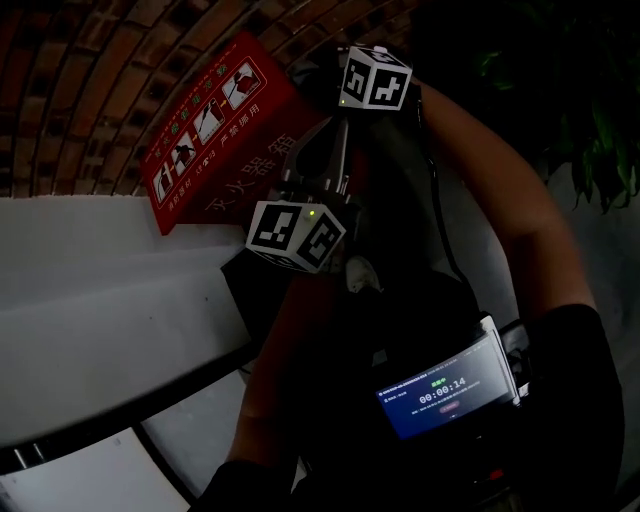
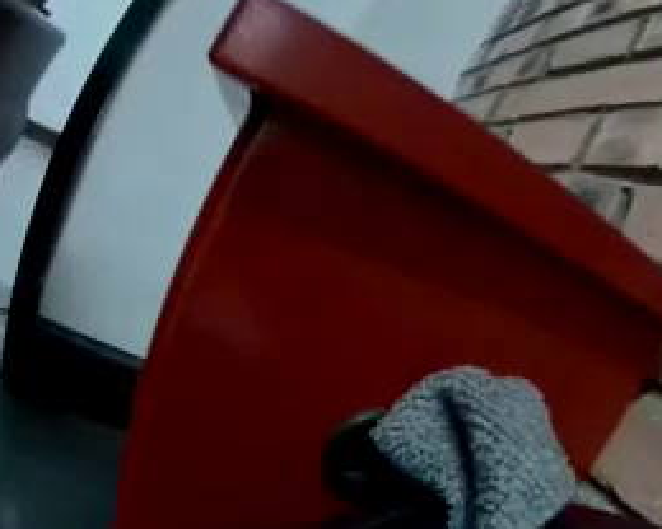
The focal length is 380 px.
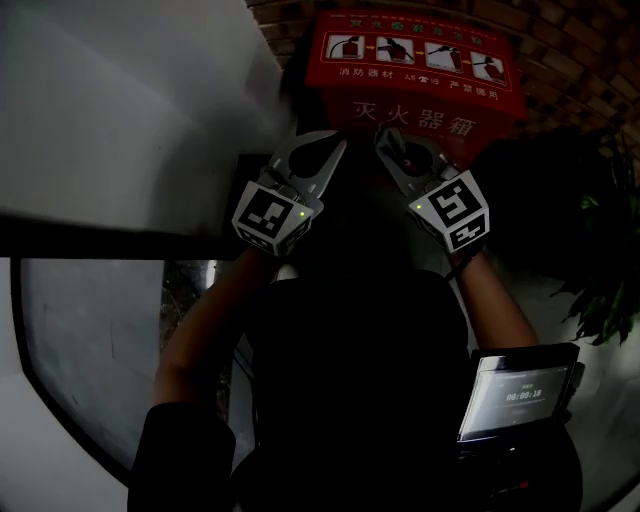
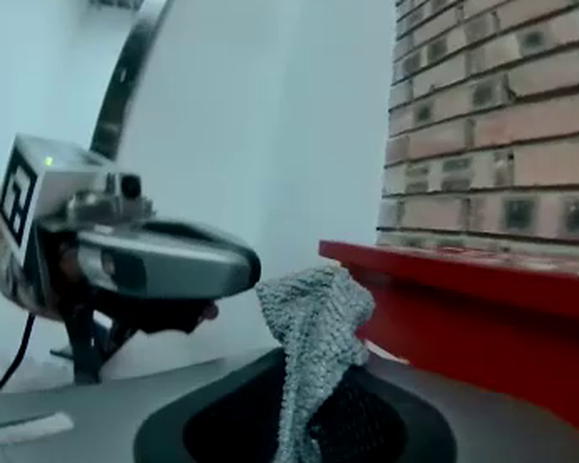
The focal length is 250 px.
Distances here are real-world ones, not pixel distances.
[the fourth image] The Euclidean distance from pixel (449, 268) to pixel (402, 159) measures 359 mm.
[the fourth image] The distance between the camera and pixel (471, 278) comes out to 107 mm.
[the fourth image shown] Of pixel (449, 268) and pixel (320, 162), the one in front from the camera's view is pixel (449, 268).
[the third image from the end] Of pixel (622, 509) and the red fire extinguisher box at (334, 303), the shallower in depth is the red fire extinguisher box at (334, 303).
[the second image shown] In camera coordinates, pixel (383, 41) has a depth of 623 mm.
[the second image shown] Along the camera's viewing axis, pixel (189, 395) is 93 mm out.
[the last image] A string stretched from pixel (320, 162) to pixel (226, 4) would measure 452 mm.
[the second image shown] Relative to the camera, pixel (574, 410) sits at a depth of 126 mm.
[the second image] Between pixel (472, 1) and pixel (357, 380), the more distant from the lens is pixel (472, 1).
